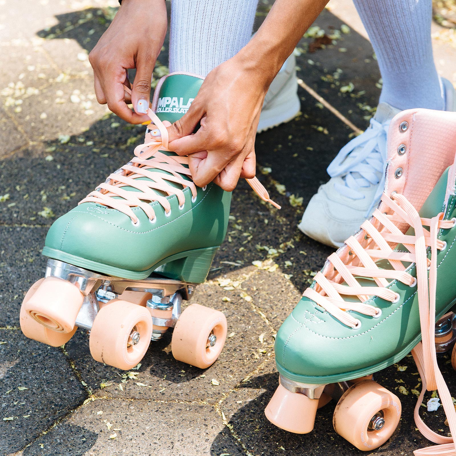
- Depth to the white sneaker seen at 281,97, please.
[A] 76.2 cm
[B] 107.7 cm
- [B] 107.7 cm
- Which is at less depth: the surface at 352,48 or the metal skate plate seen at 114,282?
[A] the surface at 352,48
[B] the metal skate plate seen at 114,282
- [B] the metal skate plate seen at 114,282
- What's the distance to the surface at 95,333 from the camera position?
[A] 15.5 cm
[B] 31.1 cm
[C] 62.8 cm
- [C] 62.8 cm
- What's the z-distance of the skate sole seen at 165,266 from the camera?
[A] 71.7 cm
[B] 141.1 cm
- [A] 71.7 cm
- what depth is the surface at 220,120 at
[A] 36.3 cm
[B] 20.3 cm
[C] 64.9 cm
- [C] 64.9 cm
